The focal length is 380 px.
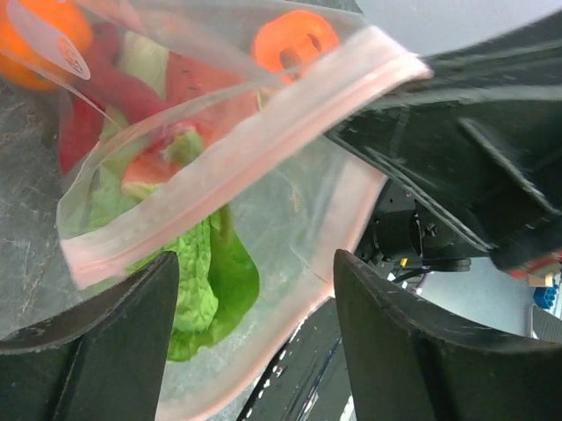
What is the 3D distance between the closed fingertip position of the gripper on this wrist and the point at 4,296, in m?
0.237

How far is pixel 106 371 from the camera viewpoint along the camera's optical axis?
7.6 cm

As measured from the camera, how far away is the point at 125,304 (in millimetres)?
90

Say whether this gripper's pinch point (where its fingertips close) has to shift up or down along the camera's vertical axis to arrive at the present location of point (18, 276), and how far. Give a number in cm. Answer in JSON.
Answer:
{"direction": "down", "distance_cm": 3.2}

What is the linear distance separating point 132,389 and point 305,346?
36.1cm

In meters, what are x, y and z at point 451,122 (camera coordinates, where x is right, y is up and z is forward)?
(0.046, 0.024, 0.104)

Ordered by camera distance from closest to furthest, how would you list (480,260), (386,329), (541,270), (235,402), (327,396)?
(386,329)
(541,270)
(235,402)
(327,396)
(480,260)

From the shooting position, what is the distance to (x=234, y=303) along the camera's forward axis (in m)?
0.204

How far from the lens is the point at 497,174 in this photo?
0.124 metres

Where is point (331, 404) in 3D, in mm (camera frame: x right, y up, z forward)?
(57, -224, 437)

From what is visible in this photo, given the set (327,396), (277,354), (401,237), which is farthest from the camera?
(401,237)

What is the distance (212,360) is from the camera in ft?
1.192

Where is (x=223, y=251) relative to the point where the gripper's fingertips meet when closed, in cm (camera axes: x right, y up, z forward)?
(-2.2, -0.4, 5.9)

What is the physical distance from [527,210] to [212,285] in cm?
14.6

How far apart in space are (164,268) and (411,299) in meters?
0.077

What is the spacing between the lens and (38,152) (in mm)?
298

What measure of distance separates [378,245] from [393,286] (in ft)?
1.341

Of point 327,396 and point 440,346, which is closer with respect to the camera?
point 440,346

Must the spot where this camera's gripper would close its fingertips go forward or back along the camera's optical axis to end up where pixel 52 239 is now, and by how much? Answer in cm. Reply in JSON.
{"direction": "forward", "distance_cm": 14.8}

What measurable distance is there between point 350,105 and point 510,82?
4.1 cm

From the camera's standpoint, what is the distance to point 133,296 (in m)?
0.096

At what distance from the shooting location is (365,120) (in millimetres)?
102

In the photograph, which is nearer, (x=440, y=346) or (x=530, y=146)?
(x=440, y=346)

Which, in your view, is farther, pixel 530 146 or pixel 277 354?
pixel 277 354

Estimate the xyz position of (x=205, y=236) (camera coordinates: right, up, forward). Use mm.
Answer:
(-41, -14, 203)

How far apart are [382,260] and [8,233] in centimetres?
41.8

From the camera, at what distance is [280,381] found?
15.94 inches
